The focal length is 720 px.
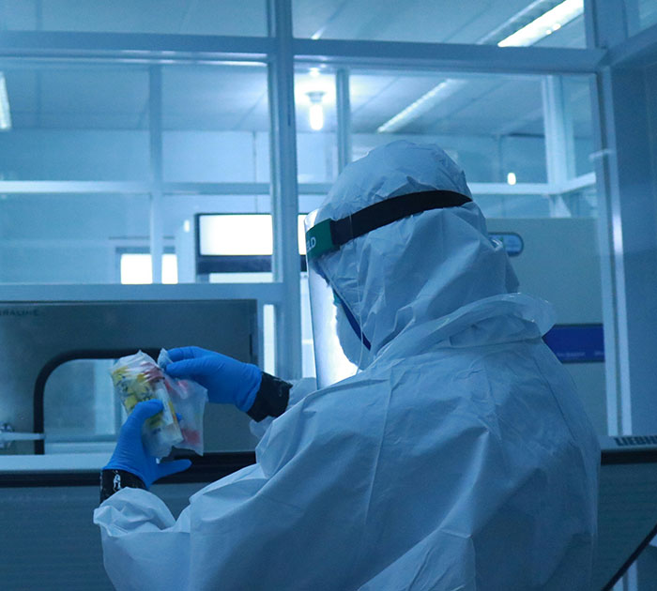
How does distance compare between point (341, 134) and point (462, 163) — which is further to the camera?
point (462, 163)

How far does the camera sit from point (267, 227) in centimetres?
312

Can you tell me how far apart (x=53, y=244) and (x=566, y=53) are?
3.81 meters

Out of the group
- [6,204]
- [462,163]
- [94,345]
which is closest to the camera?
[94,345]

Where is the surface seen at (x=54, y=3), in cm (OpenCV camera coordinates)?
(-72, -77, 189)

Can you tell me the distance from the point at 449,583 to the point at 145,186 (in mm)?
2244

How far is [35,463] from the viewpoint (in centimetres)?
125

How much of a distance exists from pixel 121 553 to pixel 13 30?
1439mm

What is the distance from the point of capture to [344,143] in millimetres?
2580

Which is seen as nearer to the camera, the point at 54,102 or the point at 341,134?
the point at 341,134

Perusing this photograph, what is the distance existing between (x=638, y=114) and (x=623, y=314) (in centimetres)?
58

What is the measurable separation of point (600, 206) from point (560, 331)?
0.67 meters

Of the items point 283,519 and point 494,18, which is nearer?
point 283,519

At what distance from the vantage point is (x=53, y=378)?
8.19 ft

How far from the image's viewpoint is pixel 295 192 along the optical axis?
73.7 inches

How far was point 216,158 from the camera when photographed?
17.2 feet

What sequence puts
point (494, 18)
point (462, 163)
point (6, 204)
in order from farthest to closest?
point (462, 163)
point (6, 204)
point (494, 18)

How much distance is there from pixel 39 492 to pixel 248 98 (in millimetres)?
2447

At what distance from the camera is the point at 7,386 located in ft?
5.86

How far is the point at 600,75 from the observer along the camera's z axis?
6.84 feet

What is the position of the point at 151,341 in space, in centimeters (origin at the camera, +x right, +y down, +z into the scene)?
(-44, 12, 181)

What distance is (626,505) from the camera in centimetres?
123

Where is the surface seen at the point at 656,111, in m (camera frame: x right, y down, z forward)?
(0.96, -0.54, 2.10)
